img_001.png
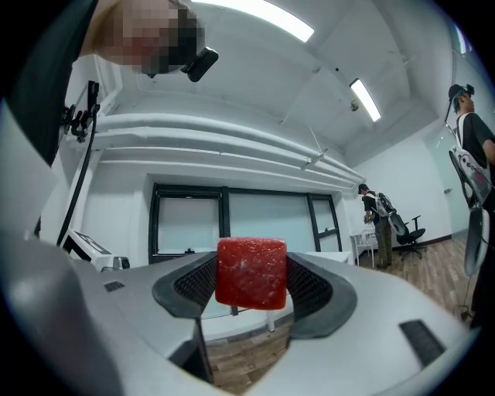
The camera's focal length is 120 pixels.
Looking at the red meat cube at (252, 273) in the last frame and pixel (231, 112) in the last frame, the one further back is pixel (231, 112) in the last frame.
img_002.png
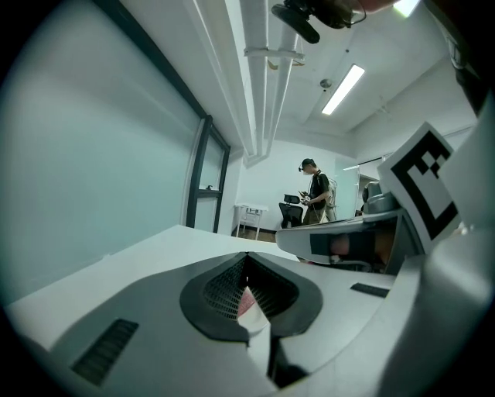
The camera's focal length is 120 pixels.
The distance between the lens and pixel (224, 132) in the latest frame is 1.54 m.
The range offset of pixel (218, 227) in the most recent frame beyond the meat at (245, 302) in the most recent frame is 1.95 m.
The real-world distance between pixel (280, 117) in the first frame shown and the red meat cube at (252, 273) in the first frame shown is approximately 2.63 m.
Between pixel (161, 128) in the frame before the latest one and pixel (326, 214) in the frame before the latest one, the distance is 3.21 m.
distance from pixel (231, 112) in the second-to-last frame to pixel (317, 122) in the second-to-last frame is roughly 1.98 m
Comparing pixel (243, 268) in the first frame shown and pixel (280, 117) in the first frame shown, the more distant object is pixel (280, 117) in the first frame shown.
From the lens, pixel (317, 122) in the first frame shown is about 2.20 m away.
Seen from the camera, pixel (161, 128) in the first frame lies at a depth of 0.85 m.
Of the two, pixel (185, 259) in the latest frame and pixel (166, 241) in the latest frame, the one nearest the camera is pixel (185, 259) in the latest frame.
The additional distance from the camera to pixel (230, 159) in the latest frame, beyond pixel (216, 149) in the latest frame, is 0.38 m.
